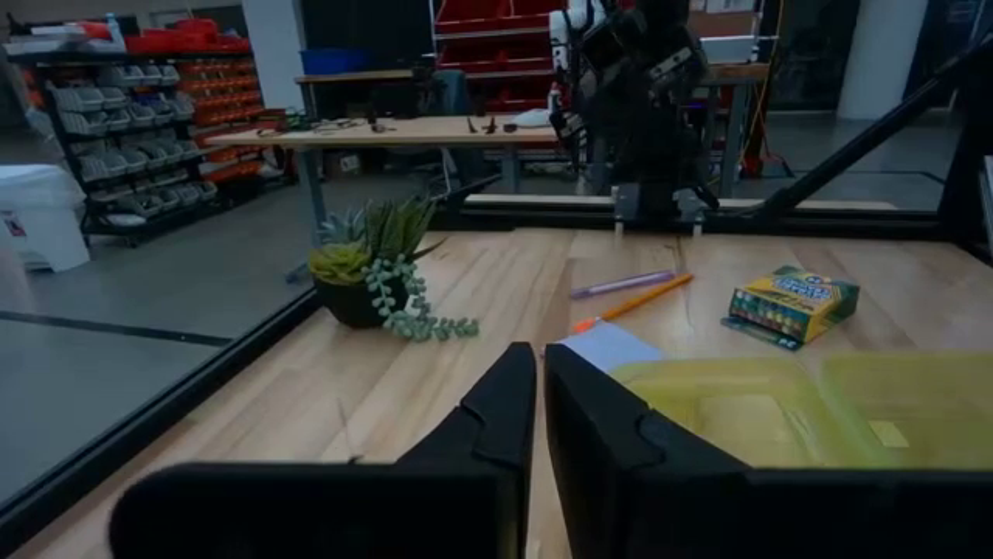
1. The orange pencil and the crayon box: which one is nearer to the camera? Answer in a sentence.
The crayon box is closer to the camera.
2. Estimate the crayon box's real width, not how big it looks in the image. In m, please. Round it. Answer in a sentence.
My estimate is 0.10 metres.
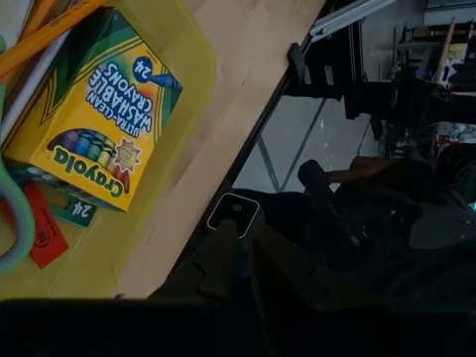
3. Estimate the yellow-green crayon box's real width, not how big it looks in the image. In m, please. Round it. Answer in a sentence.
My estimate is 0.07 metres.
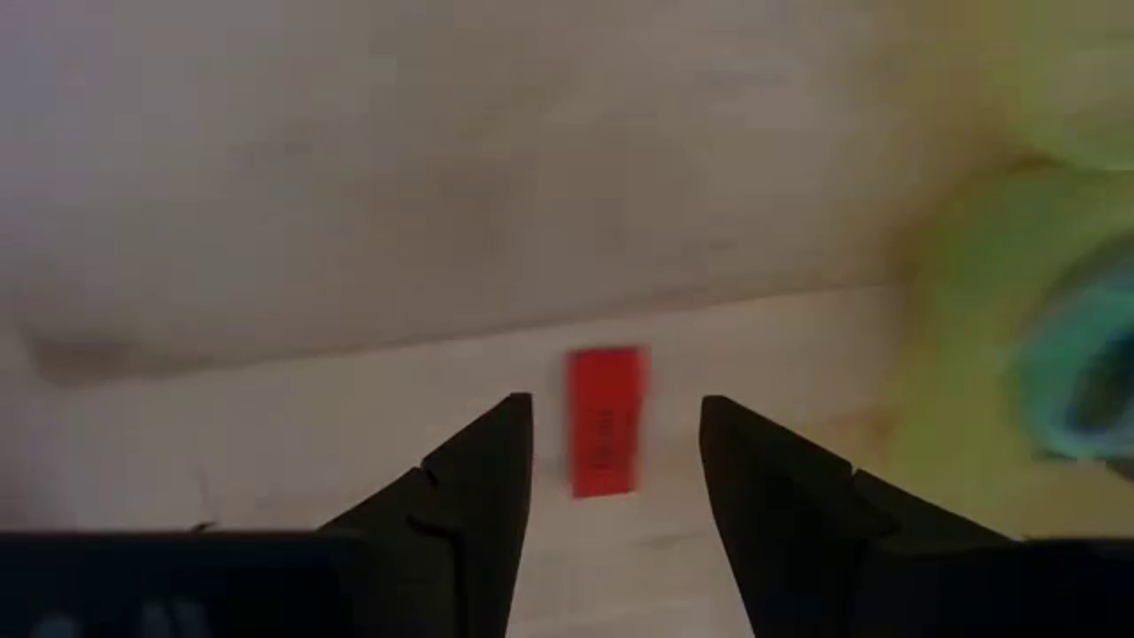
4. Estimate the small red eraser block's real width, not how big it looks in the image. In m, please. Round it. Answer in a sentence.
My estimate is 0.02 metres.
